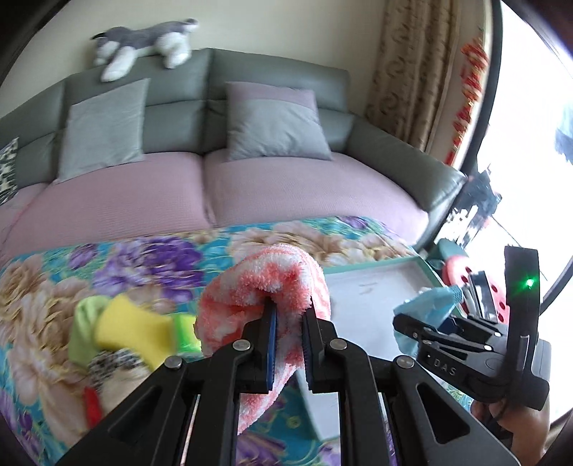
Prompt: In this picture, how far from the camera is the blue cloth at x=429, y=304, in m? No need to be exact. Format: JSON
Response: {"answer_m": 0.18}

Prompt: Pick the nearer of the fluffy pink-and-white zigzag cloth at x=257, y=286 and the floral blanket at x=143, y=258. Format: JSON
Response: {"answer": "fluffy pink-and-white zigzag cloth"}

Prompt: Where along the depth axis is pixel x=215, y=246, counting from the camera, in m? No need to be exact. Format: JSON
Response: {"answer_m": 0.37}

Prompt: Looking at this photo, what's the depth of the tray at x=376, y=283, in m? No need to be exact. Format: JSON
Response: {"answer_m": 0.35}

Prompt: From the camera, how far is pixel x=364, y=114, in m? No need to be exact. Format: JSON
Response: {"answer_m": 1.38}

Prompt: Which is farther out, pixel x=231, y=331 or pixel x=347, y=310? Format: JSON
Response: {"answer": "pixel x=347, y=310"}

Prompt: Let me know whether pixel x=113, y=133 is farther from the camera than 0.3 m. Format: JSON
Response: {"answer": true}

